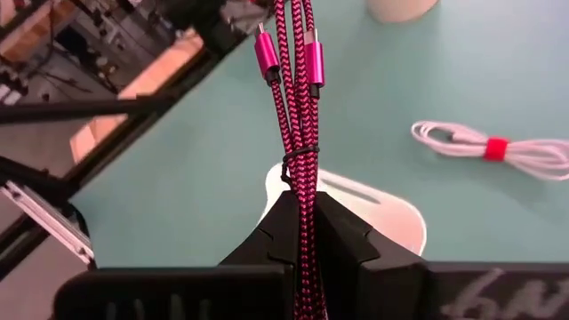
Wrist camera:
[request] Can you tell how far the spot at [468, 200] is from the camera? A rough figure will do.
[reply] Approximately 26 cm.
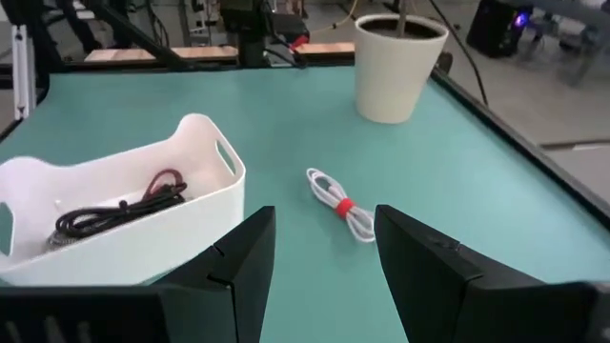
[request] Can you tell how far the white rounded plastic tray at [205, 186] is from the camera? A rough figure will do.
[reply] Approximately 37 cm.
